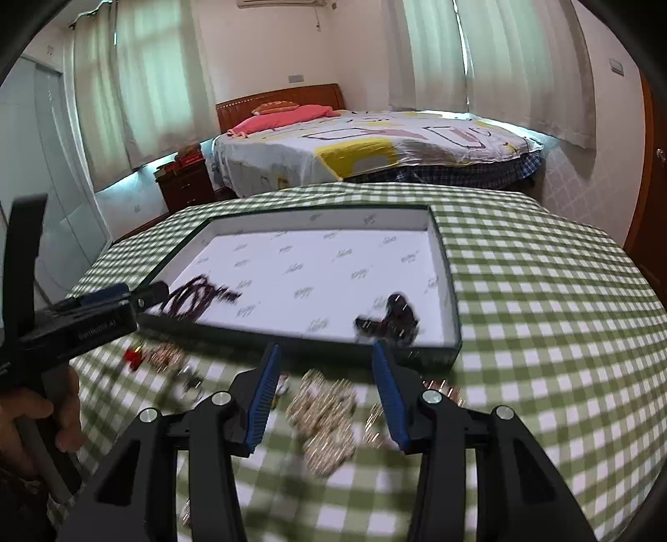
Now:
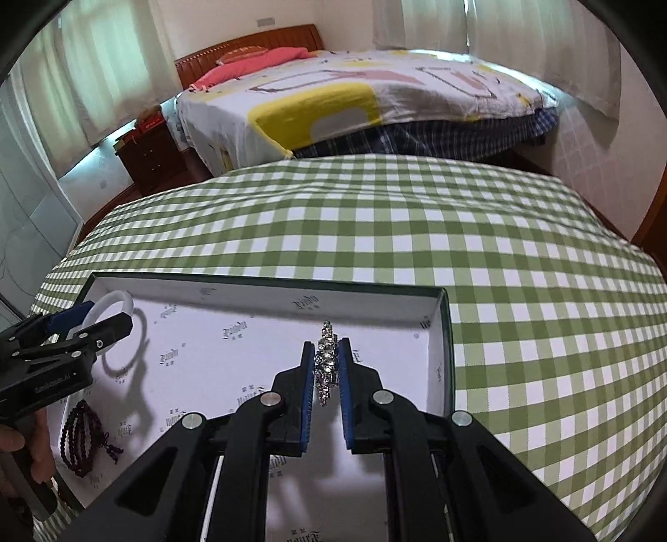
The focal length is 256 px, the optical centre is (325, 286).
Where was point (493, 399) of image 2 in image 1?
[466, 254]
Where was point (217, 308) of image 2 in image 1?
[318, 229]
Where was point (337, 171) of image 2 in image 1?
[372, 189]
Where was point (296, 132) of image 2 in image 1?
[344, 167]
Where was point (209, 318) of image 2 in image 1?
[313, 233]
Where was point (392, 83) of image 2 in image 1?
[404, 138]
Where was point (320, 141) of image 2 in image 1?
[358, 175]
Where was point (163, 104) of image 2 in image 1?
[202, 144]
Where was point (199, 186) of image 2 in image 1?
[278, 192]
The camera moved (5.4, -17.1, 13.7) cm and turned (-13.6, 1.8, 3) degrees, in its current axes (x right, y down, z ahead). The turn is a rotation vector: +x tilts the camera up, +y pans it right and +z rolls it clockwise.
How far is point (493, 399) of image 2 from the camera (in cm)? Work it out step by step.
Match in image 1: (466, 254)
Lens distortion: too large to triangulate
Depth ≈ 11.3 cm
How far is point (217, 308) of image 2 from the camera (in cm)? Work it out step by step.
Match in image 1: (318, 229)
Lens distortion: too large to triangulate
Depth ≈ 17.7 cm
